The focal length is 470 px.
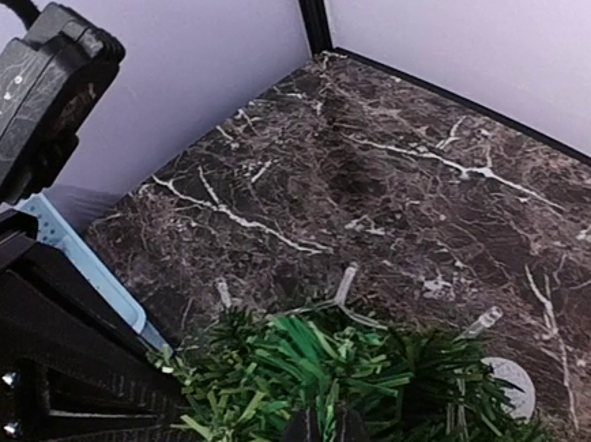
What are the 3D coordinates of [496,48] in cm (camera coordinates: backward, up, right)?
(-51.3, 21.3, 24.8)

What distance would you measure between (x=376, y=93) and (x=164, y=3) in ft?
1.052

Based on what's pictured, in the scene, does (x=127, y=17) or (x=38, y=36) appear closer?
(x=38, y=36)

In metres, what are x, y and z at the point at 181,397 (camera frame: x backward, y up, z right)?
(-0.135, -0.055, -0.036)

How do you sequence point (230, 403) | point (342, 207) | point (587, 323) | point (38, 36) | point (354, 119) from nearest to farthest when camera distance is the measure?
point (38, 36)
point (230, 403)
point (587, 323)
point (342, 207)
point (354, 119)

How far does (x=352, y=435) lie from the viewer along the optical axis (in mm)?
82

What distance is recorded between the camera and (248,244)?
519 millimetres

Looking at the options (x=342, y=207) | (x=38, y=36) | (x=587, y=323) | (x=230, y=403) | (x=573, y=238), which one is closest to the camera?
(x=38, y=36)

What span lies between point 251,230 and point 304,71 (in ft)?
1.010

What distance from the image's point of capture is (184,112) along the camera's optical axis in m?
0.675

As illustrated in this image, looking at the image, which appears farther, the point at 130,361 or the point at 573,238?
the point at 573,238

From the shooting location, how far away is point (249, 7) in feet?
2.156

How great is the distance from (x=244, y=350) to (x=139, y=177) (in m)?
0.588

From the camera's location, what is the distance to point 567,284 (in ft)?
1.306

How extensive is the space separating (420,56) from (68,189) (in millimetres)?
537

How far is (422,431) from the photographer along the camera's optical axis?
129 mm

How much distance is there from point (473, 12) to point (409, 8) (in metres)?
0.105

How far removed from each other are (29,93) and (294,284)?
0.394m

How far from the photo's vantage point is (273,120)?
0.645m

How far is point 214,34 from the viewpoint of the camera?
641 mm

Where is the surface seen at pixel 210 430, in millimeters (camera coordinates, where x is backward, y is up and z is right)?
(-126, -61, -25)

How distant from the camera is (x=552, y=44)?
1.466ft

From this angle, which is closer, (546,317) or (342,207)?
(546,317)
